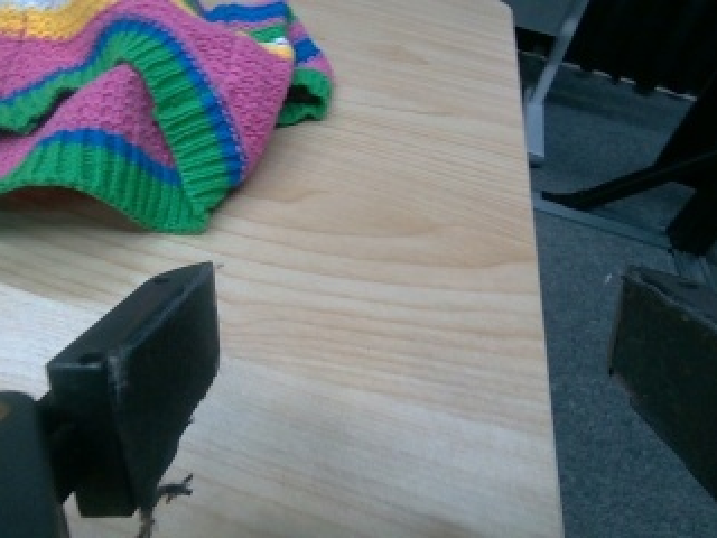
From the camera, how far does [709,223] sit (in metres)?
1.254

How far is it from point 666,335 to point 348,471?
8.2cm

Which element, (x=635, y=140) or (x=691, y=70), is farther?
(x=691, y=70)

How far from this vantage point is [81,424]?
0.063 m

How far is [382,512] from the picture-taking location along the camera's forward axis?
4.71 inches

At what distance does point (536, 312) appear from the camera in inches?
6.88

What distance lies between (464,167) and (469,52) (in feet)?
0.491

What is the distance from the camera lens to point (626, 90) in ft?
6.751

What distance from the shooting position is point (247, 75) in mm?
191

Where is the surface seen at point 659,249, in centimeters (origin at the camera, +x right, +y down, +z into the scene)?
(81.6, -5.2, 130.2)

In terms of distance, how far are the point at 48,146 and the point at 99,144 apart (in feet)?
0.048

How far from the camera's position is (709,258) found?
1.310m

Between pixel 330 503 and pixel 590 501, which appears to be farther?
pixel 590 501

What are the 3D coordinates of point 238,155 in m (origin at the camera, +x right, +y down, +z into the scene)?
(-0.045, -0.042, 0.182)

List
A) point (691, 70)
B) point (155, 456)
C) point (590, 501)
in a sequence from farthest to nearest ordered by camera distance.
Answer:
point (691, 70) → point (590, 501) → point (155, 456)

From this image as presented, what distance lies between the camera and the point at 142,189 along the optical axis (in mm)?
163

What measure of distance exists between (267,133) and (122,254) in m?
0.073
